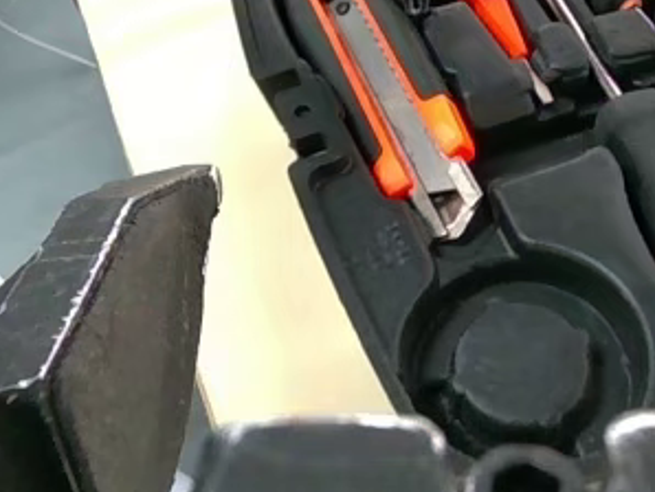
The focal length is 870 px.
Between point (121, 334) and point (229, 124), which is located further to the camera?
point (229, 124)

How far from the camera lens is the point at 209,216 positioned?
10.3cm

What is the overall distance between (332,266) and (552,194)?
61 mm

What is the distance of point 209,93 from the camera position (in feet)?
0.99

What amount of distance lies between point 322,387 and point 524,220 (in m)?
0.07

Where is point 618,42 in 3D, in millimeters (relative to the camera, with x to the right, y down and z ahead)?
(88, -61, 252)

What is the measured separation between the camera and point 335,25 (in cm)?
28.0

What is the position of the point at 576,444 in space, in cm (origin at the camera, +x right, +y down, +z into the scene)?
(5.6, 4.5, 19.6)

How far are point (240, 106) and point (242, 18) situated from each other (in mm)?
32

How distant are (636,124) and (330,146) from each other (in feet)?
0.28

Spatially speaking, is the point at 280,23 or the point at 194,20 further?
the point at 194,20

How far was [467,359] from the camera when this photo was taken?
0.21 meters

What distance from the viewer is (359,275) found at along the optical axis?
22.4 centimetres

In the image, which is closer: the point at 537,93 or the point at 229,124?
the point at 537,93

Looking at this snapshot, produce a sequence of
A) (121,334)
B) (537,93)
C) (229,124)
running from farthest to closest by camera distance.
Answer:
1. (229,124)
2. (537,93)
3. (121,334)

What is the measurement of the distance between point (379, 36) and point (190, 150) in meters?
0.07

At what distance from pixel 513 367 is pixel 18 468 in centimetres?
15.9

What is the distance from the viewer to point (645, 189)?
22.3cm

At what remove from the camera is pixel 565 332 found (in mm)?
209

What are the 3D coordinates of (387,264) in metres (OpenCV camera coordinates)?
(0.016, 0.004, 0.225)

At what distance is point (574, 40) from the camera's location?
255mm

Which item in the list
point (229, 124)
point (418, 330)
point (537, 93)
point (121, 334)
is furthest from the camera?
point (229, 124)

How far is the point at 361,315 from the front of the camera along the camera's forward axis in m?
0.22
